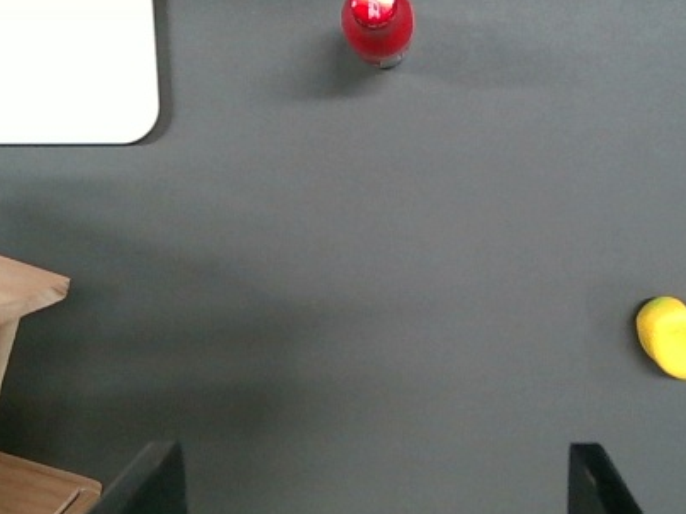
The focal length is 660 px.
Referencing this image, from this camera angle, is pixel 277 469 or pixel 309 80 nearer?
pixel 309 80

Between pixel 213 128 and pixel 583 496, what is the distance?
52.6 centimetres

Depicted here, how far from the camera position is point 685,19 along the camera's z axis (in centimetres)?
55.3

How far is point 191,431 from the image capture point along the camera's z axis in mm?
652

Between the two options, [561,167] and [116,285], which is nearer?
[561,167]

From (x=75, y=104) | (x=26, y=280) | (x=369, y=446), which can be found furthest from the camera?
(x=369, y=446)

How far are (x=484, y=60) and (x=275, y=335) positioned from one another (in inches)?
12.55

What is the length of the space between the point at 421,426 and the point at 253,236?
0.24 metres

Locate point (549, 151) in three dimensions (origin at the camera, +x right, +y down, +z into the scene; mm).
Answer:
(189, -97, 582)

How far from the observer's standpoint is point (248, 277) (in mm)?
621

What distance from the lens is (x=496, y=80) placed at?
1.884ft

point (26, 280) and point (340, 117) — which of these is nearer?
point (26, 280)

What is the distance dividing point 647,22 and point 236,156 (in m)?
0.39

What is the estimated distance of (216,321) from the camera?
630mm

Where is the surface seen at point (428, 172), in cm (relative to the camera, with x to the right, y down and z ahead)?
(7.9, -7.8, 59.3)

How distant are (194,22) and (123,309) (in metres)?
0.27

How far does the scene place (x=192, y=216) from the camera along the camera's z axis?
614 millimetres

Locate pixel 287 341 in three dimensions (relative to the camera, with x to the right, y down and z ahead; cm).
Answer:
(-5.1, 8.0, 62.9)

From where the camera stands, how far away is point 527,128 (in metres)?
0.58

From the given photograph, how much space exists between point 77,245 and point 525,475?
0.48 meters

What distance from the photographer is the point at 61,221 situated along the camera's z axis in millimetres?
623

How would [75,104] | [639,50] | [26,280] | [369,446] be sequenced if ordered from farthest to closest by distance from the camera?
1. [369,446]
2. [75,104]
3. [639,50]
4. [26,280]

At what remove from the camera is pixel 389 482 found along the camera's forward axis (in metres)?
0.65
